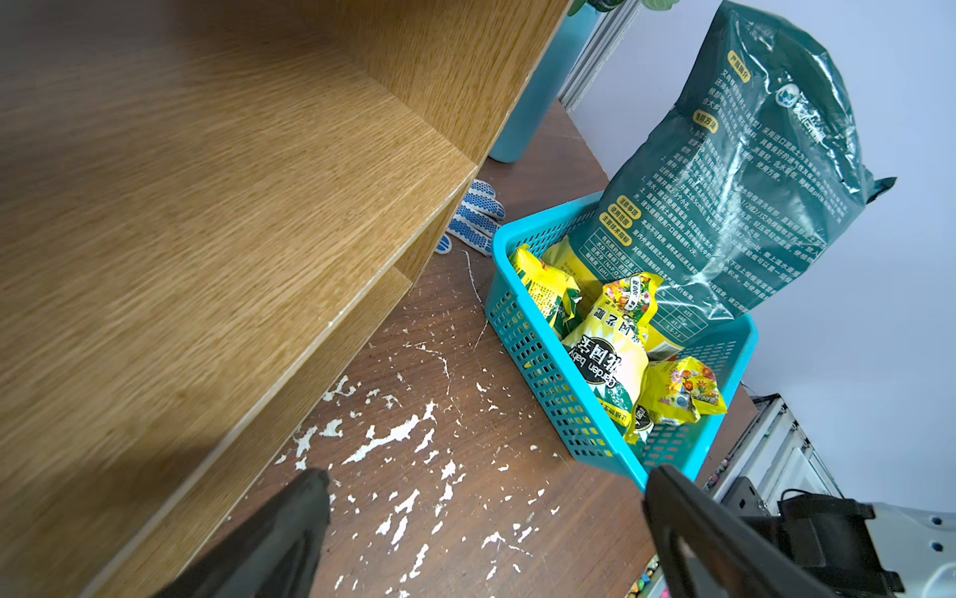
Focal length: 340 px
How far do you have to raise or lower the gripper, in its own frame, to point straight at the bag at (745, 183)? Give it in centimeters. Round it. 3 up
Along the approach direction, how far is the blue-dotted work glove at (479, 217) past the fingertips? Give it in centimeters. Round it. 39
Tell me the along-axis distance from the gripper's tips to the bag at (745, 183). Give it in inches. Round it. 10
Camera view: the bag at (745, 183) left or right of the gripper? right
